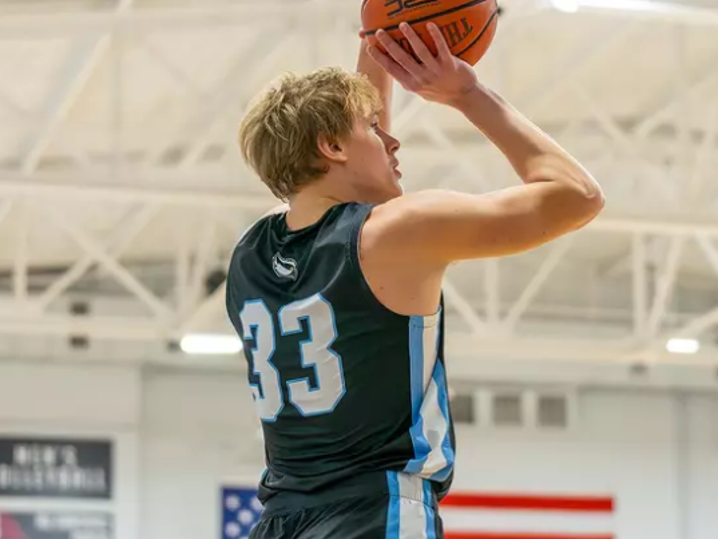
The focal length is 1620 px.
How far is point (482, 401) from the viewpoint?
18.7m

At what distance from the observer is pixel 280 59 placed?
12.0 meters

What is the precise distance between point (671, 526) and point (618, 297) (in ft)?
8.99

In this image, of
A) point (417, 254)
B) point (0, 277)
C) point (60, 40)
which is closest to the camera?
point (417, 254)

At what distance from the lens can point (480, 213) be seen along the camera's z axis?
3.06 metres

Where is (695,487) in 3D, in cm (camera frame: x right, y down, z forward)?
(396, 256, 1900)

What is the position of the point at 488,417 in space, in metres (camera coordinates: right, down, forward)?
(1.50, 1.72, 18.74)

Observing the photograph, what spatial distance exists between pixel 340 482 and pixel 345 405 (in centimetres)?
15

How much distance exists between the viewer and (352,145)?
323 cm

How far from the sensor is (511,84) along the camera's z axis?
13308 millimetres

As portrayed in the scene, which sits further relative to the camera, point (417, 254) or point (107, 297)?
point (107, 297)

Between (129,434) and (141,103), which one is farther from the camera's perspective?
(129,434)

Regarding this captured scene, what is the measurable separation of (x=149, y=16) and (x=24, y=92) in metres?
1.92

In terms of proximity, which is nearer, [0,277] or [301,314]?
[301,314]

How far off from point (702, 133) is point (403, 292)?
12290 mm

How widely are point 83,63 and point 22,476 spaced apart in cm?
714

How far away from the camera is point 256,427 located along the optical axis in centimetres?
1752

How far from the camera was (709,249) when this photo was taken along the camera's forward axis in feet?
44.8

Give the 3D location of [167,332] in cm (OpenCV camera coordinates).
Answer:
(-172, 57, 1464)

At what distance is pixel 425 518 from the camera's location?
3.16 meters

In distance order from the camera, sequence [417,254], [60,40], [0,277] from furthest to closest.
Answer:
[0,277] → [60,40] → [417,254]

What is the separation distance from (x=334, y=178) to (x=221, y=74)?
8.97 m

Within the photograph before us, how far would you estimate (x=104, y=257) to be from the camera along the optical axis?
43.6 feet
